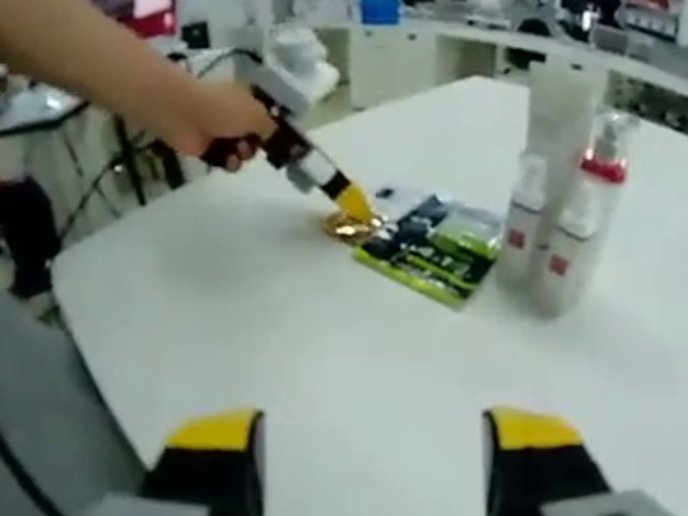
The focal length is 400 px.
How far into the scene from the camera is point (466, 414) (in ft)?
0.759

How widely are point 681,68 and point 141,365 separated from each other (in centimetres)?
357.4

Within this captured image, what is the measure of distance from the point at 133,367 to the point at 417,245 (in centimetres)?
27.7

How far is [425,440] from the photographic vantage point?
22.0 centimetres

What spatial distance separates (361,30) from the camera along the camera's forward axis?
2563mm

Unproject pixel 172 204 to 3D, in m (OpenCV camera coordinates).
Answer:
(-0.226, -0.068, 0.478)

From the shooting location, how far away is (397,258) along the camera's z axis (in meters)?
0.357

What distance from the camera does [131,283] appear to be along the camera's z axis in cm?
35.6

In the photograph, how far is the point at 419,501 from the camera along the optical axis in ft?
0.617

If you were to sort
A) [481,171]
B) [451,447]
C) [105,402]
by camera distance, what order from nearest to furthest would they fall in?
[451,447]
[105,402]
[481,171]

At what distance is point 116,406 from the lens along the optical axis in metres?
0.242

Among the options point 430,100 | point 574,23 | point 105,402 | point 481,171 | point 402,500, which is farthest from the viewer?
point 574,23

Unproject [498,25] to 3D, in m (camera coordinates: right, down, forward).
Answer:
(1.364, -2.106, 2.891)

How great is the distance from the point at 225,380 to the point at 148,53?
0.867ft

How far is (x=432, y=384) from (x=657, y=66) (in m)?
3.353

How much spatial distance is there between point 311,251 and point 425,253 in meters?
0.110

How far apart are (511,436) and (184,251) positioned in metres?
0.375

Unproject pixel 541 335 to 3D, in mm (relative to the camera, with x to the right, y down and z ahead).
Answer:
(153, 63, 276)

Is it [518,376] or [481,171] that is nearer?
[518,376]

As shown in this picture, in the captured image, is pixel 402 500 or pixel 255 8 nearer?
pixel 402 500

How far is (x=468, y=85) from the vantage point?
3.084 feet

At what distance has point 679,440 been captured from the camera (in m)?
0.177

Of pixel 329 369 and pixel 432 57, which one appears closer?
pixel 329 369
